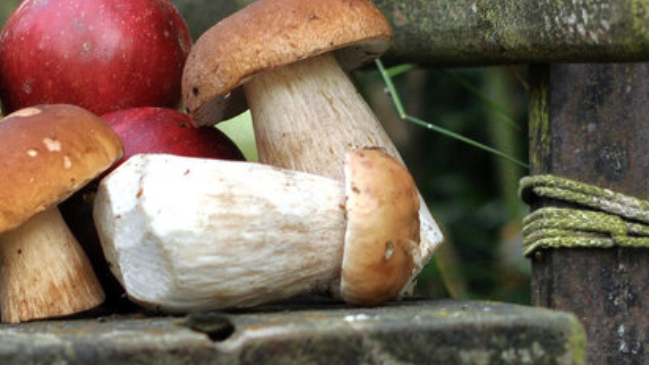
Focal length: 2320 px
Does the mushroom seen at <258, 231> have a width larger than 1.3 inches? True or false?
=> true
Sanity check: how long is the mushroom seen at <258, 231> really?
=> Best guess, 4 inches.
